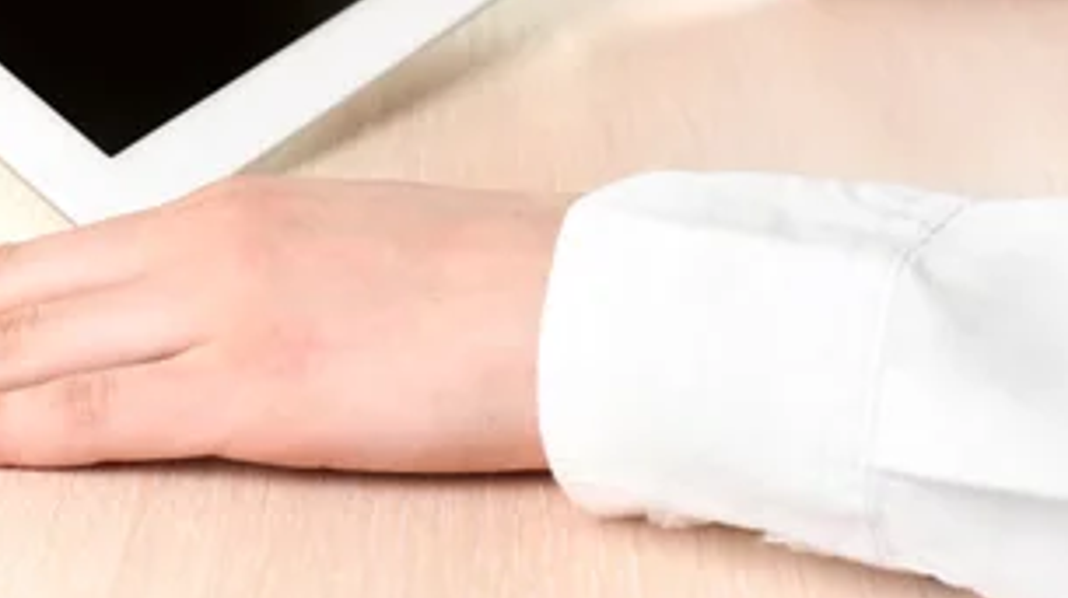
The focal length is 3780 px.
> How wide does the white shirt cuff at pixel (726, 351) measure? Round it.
Approx. 8 cm.
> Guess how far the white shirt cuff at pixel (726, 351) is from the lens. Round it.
Approx. 77 cm.
